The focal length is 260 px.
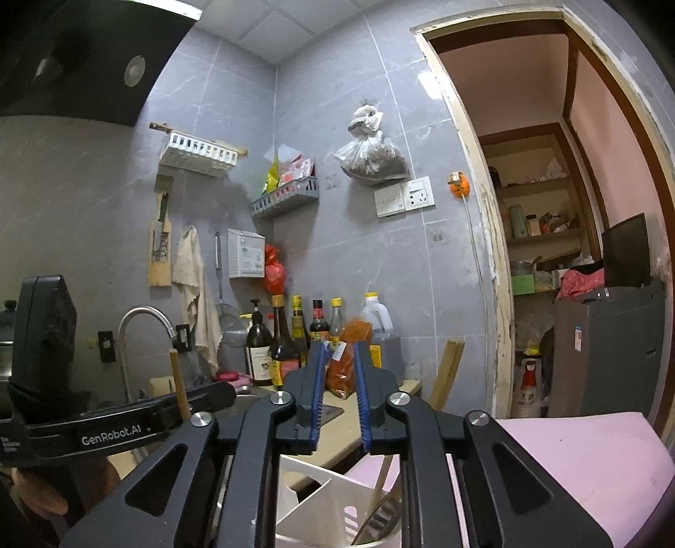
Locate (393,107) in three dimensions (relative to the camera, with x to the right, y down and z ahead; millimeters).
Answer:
(190, -561, 686)

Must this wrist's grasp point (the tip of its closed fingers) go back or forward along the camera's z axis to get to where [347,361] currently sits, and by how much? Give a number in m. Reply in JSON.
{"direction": "forward", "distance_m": 0.485}

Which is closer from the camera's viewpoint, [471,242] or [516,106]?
[471,242]

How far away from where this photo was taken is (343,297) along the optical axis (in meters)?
0.801

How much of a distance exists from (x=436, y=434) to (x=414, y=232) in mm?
654

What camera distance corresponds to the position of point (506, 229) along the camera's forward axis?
1.544 m

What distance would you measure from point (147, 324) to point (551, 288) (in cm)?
207.6

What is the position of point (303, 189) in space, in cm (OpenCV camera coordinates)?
(-10.2, -29.5, 79.2)

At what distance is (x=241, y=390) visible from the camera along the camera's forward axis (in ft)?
2.198

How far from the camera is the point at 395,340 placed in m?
0.625

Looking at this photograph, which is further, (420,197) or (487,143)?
(487,143)

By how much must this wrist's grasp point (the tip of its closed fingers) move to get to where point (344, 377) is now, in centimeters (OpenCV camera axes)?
(2.3, 19.7, 47.5)

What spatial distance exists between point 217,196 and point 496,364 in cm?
99.1

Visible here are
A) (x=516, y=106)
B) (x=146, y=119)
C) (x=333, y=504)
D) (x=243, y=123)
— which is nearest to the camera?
(x=333, y=504)

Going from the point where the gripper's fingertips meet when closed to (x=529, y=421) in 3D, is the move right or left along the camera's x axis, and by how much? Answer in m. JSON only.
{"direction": "right", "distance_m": 0.314}

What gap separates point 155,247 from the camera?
60.7 centimetres

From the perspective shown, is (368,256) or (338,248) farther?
(338,248)

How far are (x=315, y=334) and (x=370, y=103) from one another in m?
0.795

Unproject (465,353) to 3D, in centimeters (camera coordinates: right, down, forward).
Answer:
(33.0, 18.2, 57.7)

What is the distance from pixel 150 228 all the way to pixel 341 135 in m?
0.692

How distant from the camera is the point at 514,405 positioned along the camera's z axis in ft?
3.841

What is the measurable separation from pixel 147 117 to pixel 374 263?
911mm

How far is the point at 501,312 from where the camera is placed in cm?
53.7

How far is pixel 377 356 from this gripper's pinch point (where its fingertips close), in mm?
515

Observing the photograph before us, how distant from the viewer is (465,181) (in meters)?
0.564

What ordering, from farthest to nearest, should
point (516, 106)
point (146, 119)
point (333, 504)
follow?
point (516, 106) > point (146, 119) > point (333, 504)

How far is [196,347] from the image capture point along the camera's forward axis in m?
0.659
